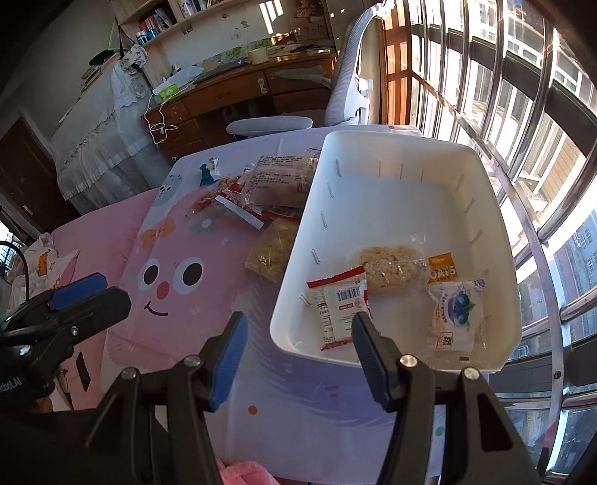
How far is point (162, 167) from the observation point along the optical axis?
1357 millimetres

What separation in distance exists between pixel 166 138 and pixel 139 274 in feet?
3.97

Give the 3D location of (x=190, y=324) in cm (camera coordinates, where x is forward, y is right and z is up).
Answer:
(30.7, -16.6, -10.2)

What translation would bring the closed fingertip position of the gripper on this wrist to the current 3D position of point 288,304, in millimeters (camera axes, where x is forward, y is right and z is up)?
(90, -12, -10)

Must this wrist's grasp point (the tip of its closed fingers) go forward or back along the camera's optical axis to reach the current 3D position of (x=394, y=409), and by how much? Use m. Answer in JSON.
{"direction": "back", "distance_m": 0.068}

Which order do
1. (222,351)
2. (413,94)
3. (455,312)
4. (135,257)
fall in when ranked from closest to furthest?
(222,351) < (455,312) < (135,257) < (413,94)

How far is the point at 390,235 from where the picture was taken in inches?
11.99

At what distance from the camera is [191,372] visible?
68 millimetres

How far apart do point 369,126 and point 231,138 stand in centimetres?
136.9

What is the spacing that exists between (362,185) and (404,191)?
71mm

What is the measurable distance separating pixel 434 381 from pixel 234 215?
38.7 cm

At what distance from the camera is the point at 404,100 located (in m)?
0.65

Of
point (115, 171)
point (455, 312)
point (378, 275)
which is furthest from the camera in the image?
point (115, 171)

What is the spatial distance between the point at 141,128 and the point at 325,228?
60.91 inches

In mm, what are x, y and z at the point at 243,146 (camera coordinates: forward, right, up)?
(506, -140, 273)

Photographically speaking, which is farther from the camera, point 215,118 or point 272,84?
point 215,118

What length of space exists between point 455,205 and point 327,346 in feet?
0.98

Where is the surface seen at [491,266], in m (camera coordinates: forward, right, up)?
(0.206, 0.236, -0.012)

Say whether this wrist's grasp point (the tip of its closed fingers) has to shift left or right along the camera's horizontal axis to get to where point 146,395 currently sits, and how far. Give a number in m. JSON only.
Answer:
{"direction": "left", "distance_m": 0.058}

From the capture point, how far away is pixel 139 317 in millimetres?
334

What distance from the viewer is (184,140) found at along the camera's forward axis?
46.03 inches

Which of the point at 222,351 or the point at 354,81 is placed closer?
the point at 222,351

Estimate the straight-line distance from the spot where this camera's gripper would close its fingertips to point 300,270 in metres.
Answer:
0.12

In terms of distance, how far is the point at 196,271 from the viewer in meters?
0.35

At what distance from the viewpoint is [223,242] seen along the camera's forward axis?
0.37 metres

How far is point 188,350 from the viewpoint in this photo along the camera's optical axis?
0.29 meters
